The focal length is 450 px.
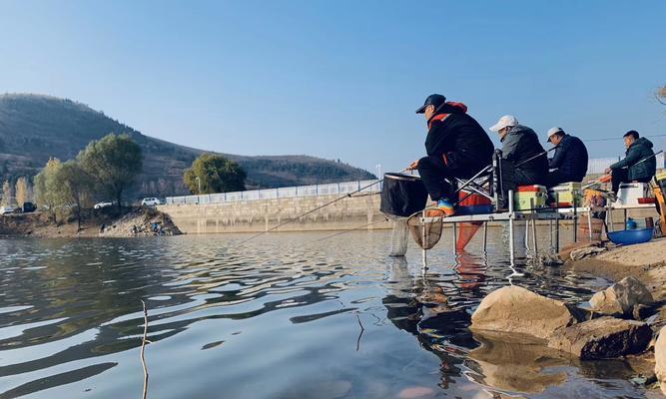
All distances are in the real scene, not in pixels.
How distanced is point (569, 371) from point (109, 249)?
93.2 feet

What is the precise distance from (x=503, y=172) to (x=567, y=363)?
18.7 ft

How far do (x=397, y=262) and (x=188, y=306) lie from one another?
614cm

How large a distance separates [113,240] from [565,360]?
1893 inches

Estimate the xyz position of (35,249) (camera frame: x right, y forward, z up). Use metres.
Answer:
(-19.36, 29.25, -3.28)

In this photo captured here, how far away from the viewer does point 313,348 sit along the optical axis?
4.37 m

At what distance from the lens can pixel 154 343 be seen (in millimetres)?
4852

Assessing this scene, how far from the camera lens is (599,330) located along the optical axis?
3768 mm

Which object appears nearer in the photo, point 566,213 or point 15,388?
point 15,388

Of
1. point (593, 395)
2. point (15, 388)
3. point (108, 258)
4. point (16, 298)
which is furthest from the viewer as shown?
point (108, 258)

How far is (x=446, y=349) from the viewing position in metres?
4.00

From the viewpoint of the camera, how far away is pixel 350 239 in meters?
28.1

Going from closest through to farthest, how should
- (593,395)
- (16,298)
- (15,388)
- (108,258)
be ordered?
(593,395), (15,388), (16,298), (108,258)

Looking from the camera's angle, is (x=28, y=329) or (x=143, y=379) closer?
(x=143, y=379)

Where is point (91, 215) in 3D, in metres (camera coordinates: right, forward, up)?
(-40.31, 75.00, -2.75)

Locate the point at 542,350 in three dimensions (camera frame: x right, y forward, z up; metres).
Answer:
(1.82, 3.91, -1.32)

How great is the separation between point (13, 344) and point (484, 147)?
823cm

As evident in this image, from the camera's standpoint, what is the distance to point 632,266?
7.93 meters

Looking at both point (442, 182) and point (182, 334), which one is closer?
point (182, 334)

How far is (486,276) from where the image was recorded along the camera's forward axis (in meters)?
8.33

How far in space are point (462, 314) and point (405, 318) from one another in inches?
26.9

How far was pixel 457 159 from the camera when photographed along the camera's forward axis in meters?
8.97

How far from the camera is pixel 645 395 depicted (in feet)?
9.24
